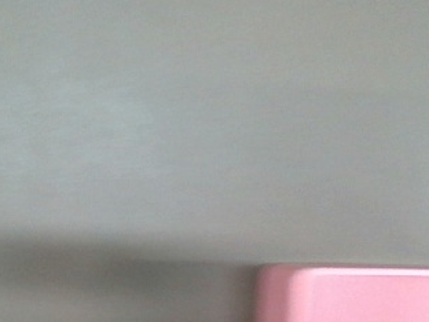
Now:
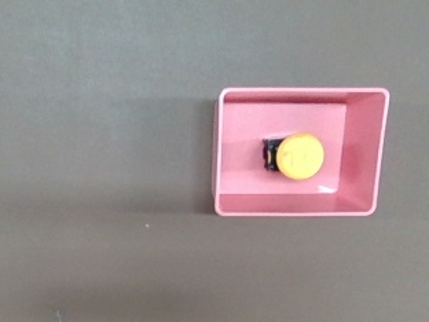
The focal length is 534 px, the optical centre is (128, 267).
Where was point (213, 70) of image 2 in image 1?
[261, 219]
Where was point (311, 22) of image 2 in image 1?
[407, 153]
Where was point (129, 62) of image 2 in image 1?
[127, 203]
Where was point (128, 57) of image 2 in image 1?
[126, 195]
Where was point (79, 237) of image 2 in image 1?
out of view
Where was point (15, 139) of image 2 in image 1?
out of view
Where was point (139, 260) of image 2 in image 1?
out of view
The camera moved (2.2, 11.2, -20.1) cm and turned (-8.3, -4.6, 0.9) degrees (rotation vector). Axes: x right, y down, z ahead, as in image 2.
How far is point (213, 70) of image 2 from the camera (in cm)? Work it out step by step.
Same point in image 1: (261, 219)
Lens distortion: small
With the camera's turn undone = (261, 219) rotated by (8.3, 4.6, -0.9) degrees = (310, 135)
Disparity in x = 310 - 213 = 97 px
Pixels from centre = 310 - 128 = 182 px
Depth = (focal length * move right - pixels from centre * move ahead) / disparity = (534 * 2.2 - 182 * (-20.1)) / 97 = (1174.8 - (-3658.2)) / 97 = 4833 / 97 = 49.8 cm
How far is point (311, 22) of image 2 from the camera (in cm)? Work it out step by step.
Same point in image 1: (407, 153)
Lens distortion: small
With the camera's turn undone = (407, 153) rotated by (8.3, 4.6, -0.9) degrees = (476, 56)
Disparity in x = 476 - 311 = 165 px
Pixels from centre = 476 - 128 = 348 px
Depth = (focal length * move right - pixels from centre * move ahead) / disparity = (534 * 2.2 - 348 * (-20.1)) / 165 = (1174.8 - (-6994.8)) / 165 = 8169.6 / 165 = 49.5 cm
